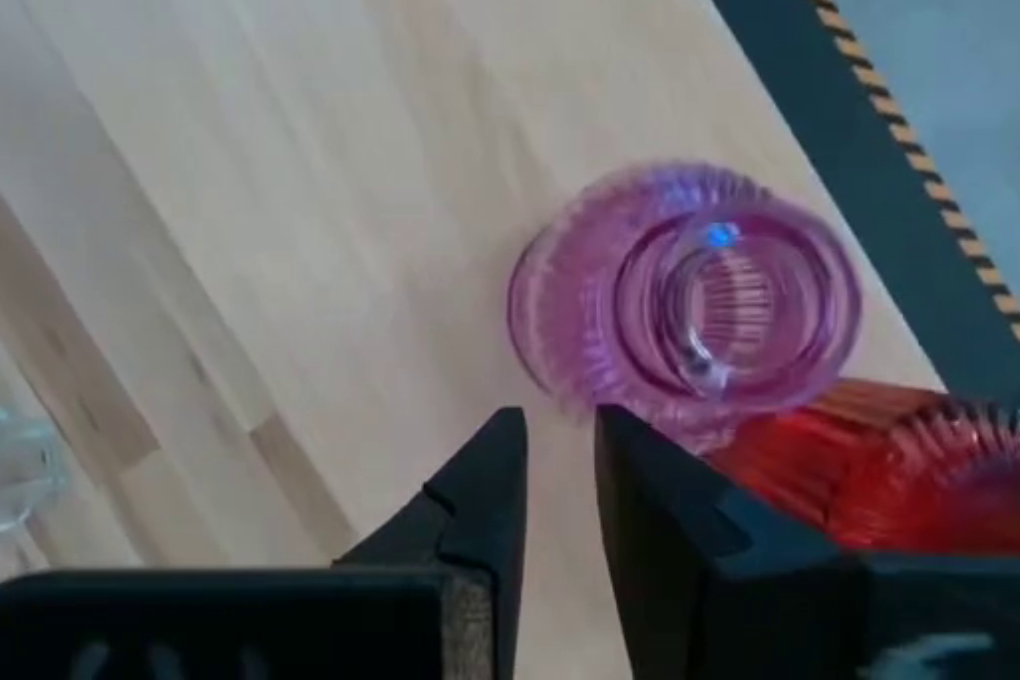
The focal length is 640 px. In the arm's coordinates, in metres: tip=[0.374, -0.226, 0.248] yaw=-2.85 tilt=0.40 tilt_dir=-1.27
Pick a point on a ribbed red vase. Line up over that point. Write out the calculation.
Ribbed red vase: at (951, 480)
Spot straight below the gripper: (534, 391)
Gap right in the image ≈ 0.075 m
Gap up in the image ≈ -0.011 m
Image right, in the arm's axes = (cos(yaw), sin(yaw)) = (cos(-2.85), sin(-2.85)) = (-0.958, -0.287)
Image up, in the arm's axes = (-sin(yaw), cos(yaw)) = (0.287, -0.958)
Move = gap right × image right + gap up × image up = 0.075 × (-0.958, -0.287) + (-0.011) × (0.287, -0.958) = (-0.075, -0.011) m
New position = tip + move = (0.374, -0.226) + (-0.075, -0.011) = (0.299, -0.237) m
Distance to move = √((-0.075)² + (-0.011)²) = 0.076 m
Lined up before moving (within 0.02 m)? 0.076 ≥ 0.02, so no
